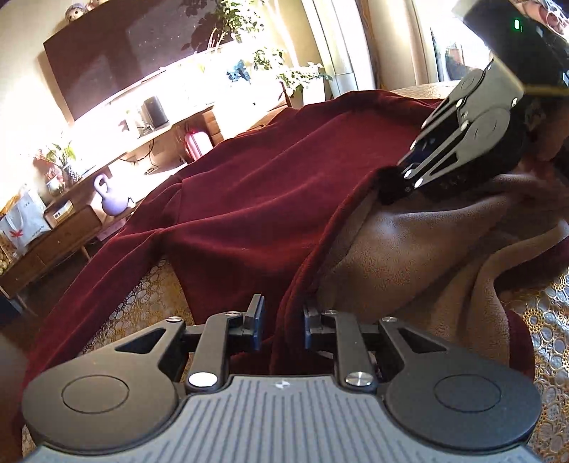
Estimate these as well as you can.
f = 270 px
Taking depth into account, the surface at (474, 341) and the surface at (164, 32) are 1.9 m apart.
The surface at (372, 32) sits 1.4 m from the camera.
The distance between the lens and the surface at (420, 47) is 1.2 m.
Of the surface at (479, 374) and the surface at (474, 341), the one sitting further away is the surface at (474, 341).
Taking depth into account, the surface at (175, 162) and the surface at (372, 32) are 1.7 m apart.
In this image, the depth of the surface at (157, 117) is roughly 1.4 m.
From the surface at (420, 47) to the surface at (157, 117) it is 1.8 m.
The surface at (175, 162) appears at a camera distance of 1.6 m.
